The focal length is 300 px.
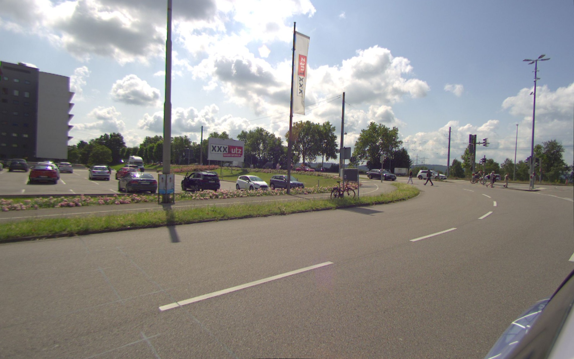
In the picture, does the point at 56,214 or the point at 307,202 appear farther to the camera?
the point at 307,202

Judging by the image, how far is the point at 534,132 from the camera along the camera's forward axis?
34170mm

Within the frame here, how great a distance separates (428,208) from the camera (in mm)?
14112

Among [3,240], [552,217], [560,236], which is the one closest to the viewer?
[3,240]

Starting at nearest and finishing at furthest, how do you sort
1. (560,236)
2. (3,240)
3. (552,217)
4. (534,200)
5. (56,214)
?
1. (3,240)
2. (560,236)
3. (56,214)
4. (552,217)
5. (534,200)

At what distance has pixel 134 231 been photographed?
26.1 ft

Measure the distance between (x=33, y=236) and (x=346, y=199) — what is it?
40.5ft

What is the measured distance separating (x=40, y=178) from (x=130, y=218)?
21243mm

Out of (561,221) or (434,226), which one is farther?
(561,221)

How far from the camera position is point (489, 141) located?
138 ft

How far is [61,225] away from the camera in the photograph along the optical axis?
7.54m

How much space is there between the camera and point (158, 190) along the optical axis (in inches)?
531

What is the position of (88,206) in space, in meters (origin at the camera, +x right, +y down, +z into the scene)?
(-7.57, 1.15, 11.53)

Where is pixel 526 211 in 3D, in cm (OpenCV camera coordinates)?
(1067, 149, 1304)

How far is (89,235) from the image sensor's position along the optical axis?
7.37 meters

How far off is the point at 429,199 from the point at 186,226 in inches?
608

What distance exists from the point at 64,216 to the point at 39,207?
259 cm

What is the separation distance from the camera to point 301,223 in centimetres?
949

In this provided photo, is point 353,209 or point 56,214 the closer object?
point 56,214

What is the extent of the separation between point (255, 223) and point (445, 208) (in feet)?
31.6

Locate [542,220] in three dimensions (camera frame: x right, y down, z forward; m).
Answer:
(9.22, 1.50, 10.57)

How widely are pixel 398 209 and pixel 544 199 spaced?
12726 millimetres

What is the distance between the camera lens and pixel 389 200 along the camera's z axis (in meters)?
17.0
